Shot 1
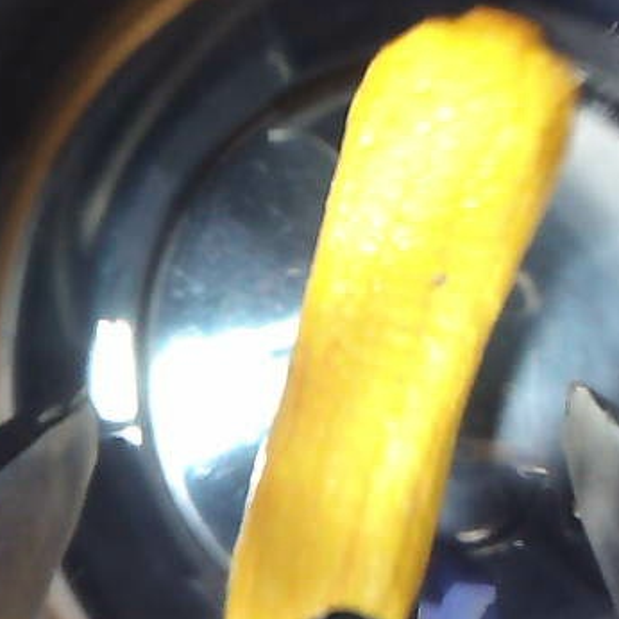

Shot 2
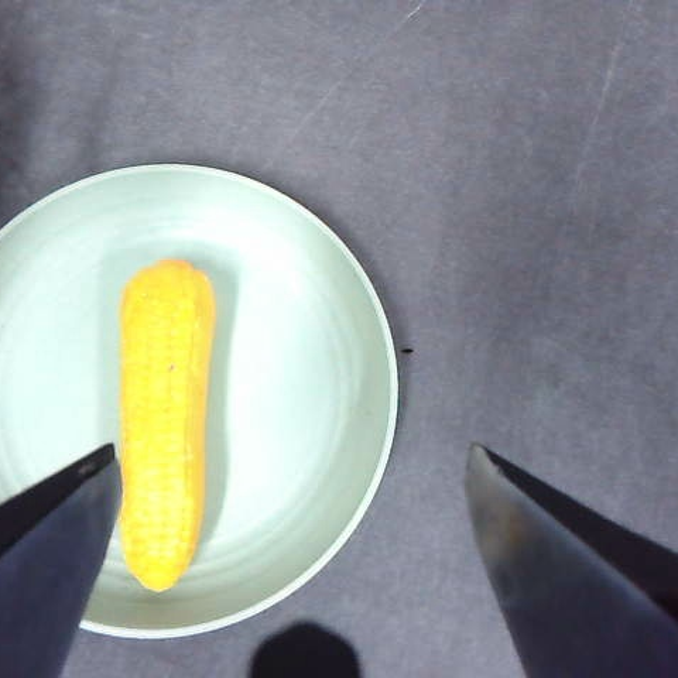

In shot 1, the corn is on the right.
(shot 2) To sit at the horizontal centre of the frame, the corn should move right.
